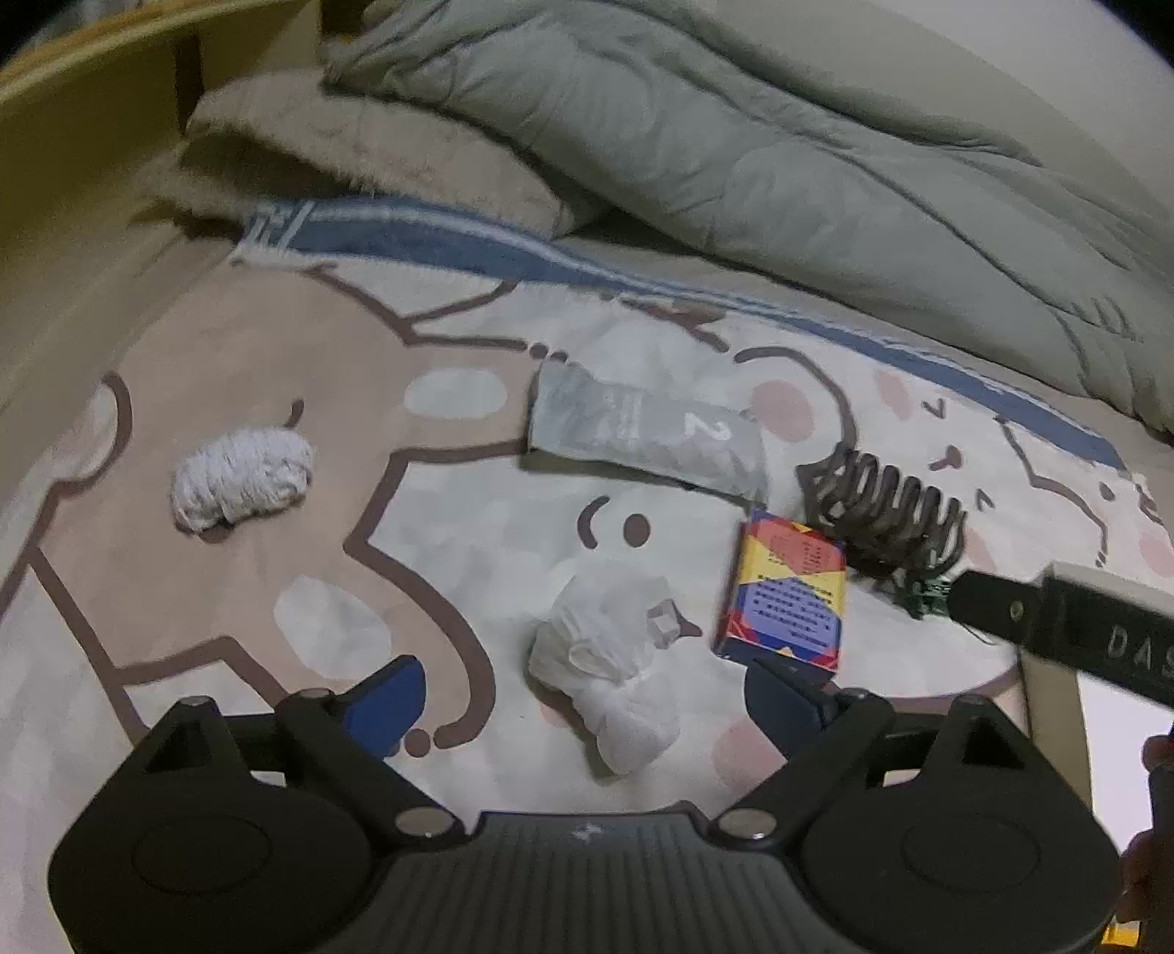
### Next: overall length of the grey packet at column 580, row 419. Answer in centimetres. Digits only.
13.8

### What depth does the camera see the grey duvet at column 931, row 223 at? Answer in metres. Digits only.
0.449

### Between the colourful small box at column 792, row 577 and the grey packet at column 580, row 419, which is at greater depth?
grey packet

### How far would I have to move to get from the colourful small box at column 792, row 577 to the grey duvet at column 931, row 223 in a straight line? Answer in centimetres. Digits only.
50.2

